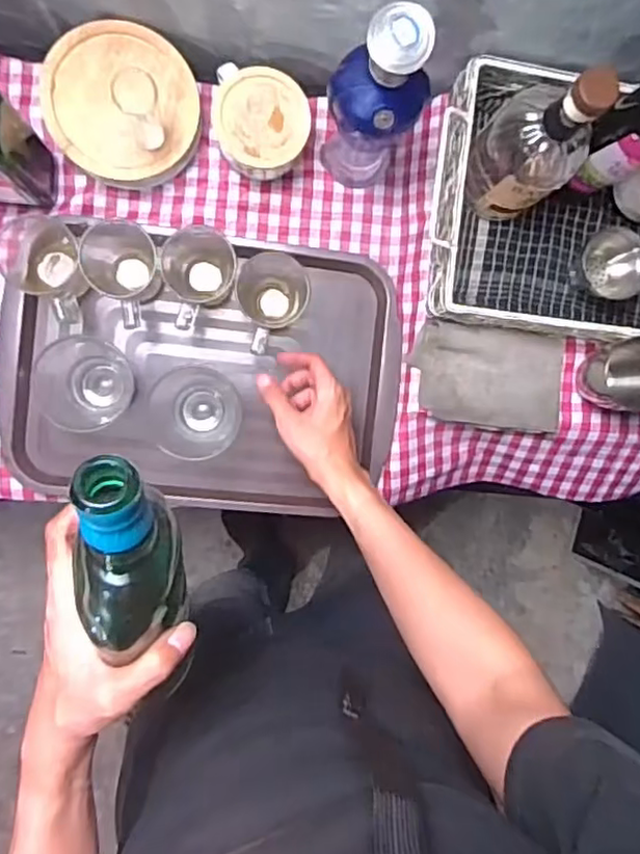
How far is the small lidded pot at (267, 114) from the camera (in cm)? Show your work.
Edge pixels: (261, 65), (261, 181)
True size: about 12.3 cm
Size in pixels = 181 - 65 = 116 px
Focal length: about 650 px
Depth = focal length * true size / size in pixels = 650 * 12.3 / 116 = 68.9 cm
